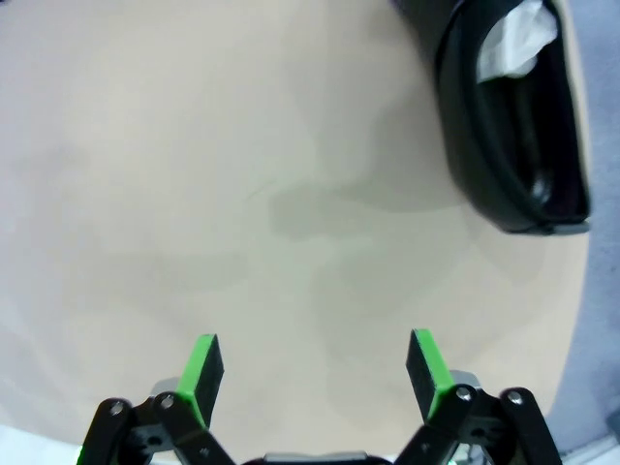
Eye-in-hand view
What's the 3D distance pixel x=352, y=349 to pixel x=325, y=46? Looks like 23.4 centimetres.
Tell me how far into the scene pixel x=143, y=59 sits, measured from the camera. I'd say 20.4 centimetres.
depth from camera for pixel x=252, y=429 Roughly 34.6 centimetres from the viewpoint.
Tell me the distance from the viewpoint to pixel x=352, y=349. Maybe 28.8 centimetres.
